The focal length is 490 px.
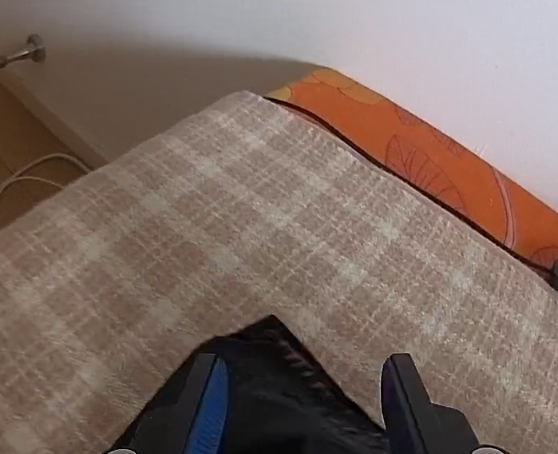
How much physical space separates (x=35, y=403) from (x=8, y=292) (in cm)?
5.4

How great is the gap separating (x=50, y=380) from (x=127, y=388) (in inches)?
1.23

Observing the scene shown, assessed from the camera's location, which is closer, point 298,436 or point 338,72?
point 298,436

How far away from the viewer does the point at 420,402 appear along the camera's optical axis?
9.1cm

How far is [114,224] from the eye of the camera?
0.750ft

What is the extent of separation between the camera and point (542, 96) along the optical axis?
303 millimetres

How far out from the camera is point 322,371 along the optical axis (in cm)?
19.6

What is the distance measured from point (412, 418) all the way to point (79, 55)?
0.68 m

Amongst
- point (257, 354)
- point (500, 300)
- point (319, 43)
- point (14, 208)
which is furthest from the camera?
point (14, 208)

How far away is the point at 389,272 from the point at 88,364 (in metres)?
0.15

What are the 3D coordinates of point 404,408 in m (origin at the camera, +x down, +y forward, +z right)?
(0.036, 0.091, 0.025)

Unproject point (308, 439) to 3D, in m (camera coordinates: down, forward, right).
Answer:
(0.079, 0.171, 0.010)

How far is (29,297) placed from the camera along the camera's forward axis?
191 millimetres

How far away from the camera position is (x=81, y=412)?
16.5 centimetres

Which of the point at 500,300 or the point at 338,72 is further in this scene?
the point at 338,72

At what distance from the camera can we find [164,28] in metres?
0.50

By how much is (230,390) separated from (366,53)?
295 millimetres

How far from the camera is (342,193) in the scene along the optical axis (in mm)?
279

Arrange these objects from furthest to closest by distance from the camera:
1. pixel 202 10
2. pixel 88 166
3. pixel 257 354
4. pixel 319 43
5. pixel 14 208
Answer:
1. pixel 88 166
2. pixel 14 208
3. pixel 202 10
4. pixel 319 43
5. pixel 257 354

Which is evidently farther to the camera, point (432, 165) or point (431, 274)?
point (432, 165)

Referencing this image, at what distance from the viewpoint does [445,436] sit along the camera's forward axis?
8.0 cm

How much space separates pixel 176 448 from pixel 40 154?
0.77 meters

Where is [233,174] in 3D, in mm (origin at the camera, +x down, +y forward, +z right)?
(-29, 270, -25)
